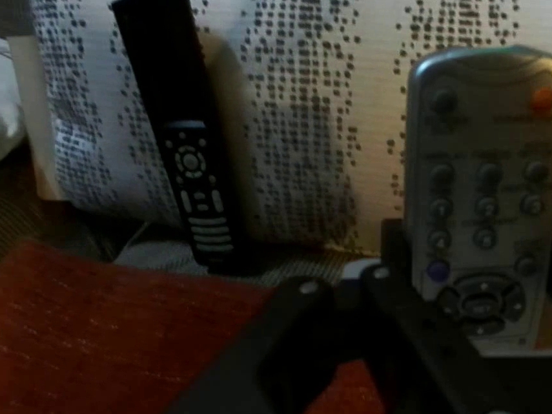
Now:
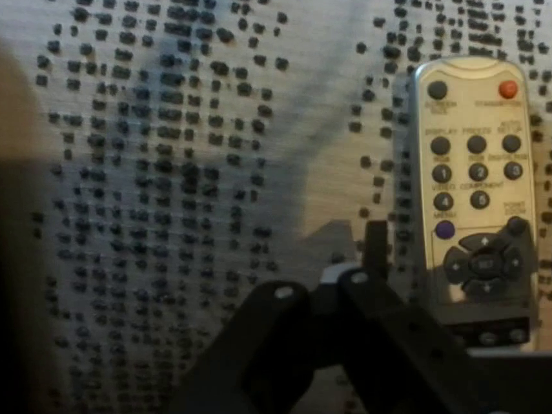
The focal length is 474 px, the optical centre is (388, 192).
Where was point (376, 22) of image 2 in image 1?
[406, 10]
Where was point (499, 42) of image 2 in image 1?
[477, 15]
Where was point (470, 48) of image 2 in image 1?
[460, 21]
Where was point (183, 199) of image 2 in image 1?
[313, 113]
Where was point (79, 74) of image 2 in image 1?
[260, 53]
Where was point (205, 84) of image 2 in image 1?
[319, 54]
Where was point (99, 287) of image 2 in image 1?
[276, 159]
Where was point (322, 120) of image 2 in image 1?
[379, 68]
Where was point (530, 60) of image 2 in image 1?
[495, 23]
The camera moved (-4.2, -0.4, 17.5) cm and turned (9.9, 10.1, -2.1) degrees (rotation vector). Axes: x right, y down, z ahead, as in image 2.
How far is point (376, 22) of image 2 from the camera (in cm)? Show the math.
In image 1: (406, 10)
Lens distortion: small
Without the rotation = (406, 10) rotated by (-9.9, -10.1, 2.1) degrees = (328, 97)
Parallax in y = 97 - 22 = 75 px
Pixels from centre = 97 - 192 = -95 px
Depth = (focal length * move down - pixels from centre * move ahead) / parallax = (474 * (-0.4) - (-95) * 17.5) / 75 = (-189.6 - (-1662.5)) / 75 = 1472.9 / 75 = 19.6 cm
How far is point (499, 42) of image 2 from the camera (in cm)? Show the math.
In image 1: (477, 15)
Lens distortion: small
Without the rotation = (477, 15) rotated by (-9.9, -10.1, 2.1) degrees = (395, 108)
Parallax in x = 395 - 499 = -104 px
Pixels from centre = 395 - 388 = 7 px
Depth = (focal length * move right - pixels from centre * move ahead) / parallax = (474 * (-4.2) - 7 * 17.5) / (-104) = (-1990.8 - 122.5) / (-104) = -2113.3 / (-104) = 20.3 cm
